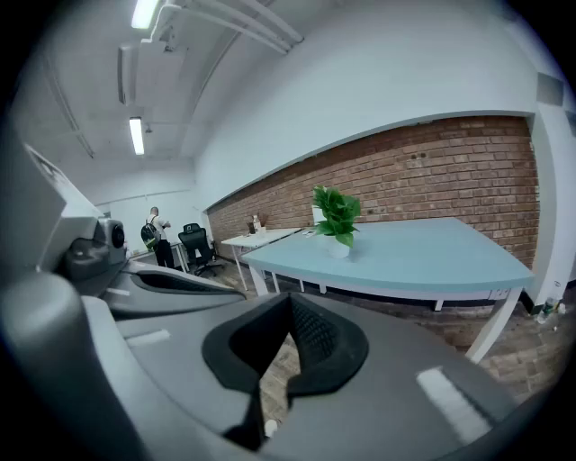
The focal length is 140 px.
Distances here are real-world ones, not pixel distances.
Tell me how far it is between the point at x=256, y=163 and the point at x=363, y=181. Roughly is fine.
1.1 m
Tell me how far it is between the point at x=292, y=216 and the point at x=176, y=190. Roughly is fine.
3.4 m
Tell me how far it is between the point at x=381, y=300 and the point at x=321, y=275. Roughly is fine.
1.1 m
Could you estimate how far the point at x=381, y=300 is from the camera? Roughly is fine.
1.0 m
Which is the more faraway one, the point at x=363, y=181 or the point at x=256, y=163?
the point at x=256, y=163
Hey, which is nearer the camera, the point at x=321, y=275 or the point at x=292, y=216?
the point at x=321, y=275
